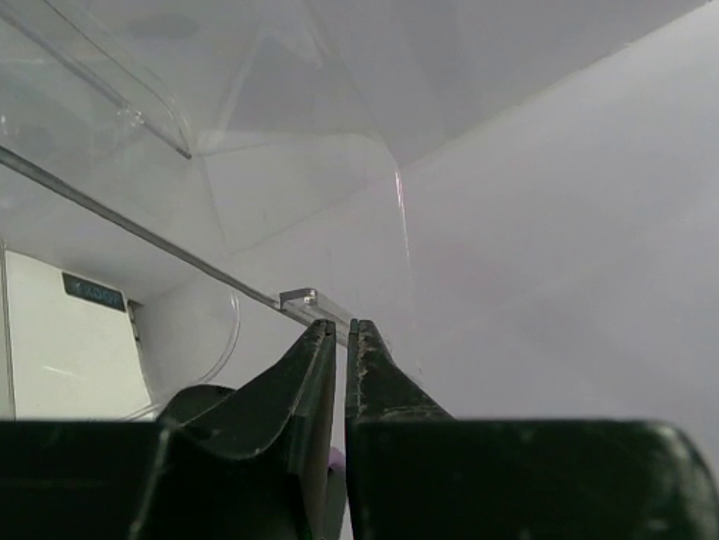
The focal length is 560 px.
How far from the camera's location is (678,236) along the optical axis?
2.113 feet

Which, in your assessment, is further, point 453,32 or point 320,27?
point 453,32

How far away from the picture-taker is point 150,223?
2.264ft

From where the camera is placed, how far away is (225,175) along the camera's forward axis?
660 millimetres

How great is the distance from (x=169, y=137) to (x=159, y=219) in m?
0.143

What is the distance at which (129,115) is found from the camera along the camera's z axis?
0.531 m

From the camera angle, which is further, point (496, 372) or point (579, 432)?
point (496, 372)

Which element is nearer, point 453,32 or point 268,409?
point 268,409

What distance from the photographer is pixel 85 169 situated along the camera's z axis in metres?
0.570

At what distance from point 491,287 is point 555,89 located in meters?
0.285

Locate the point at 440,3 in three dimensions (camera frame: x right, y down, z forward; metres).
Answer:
(0.081, -0.264, 0.551)

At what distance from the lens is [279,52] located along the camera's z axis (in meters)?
0.531

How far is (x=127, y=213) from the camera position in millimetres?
657

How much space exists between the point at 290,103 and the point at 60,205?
27.2cm

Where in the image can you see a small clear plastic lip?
[312,299]

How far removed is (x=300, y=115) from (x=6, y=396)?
0.412 m

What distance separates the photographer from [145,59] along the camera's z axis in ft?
1.587

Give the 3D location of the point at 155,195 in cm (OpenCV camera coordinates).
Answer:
(-23.6, -8.7, 64.7)
